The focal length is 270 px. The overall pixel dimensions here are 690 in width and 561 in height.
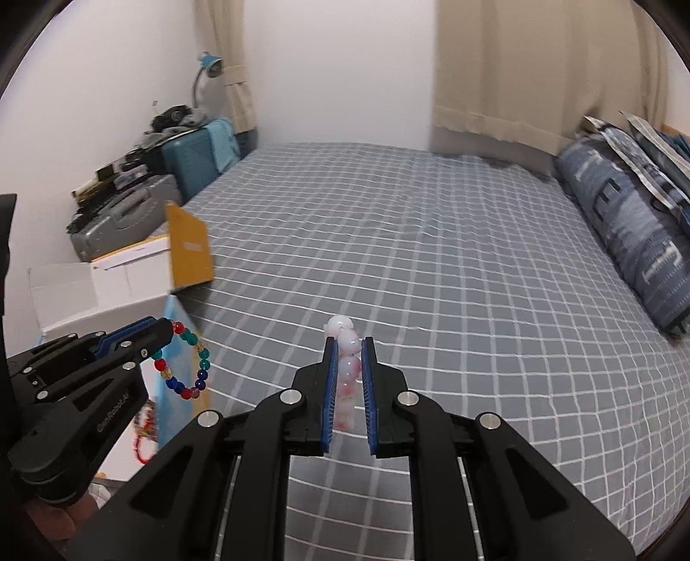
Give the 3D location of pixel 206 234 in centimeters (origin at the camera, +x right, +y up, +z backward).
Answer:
(-30.2, 9.7, -48.6)

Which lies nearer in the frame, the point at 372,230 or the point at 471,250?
the point at 471,250

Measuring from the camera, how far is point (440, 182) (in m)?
0.855

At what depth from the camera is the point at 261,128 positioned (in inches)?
43.87

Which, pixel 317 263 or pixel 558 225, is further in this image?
pixel 558 225

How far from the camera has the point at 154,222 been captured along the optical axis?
735 millimetres

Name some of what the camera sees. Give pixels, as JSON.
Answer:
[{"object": "pale pink bead bracelet", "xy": [348, 371]}]

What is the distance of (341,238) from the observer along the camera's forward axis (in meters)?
0.616

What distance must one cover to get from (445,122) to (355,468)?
1.058 meters

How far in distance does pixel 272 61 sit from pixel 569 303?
141.1 cm

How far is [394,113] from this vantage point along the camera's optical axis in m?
0.954

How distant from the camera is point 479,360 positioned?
0.349 m

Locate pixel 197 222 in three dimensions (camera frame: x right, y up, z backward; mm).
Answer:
(-288, 110, -427)

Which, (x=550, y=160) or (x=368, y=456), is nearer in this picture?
(x=368, y=456)

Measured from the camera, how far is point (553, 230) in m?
0.657

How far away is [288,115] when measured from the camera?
1048 millimetres

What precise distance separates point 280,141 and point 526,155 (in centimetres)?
116.0

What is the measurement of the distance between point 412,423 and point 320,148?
1.172 metres
